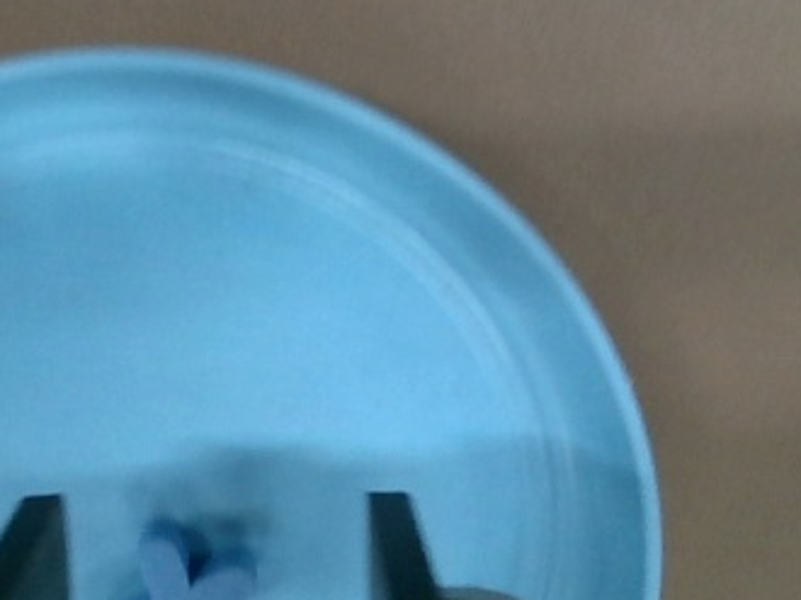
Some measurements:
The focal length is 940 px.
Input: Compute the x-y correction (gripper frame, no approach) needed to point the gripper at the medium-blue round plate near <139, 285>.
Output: Left by 1.7 centimetres and up by 3.8 centimetres
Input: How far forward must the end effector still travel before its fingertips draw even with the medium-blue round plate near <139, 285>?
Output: 3.1 centimetres
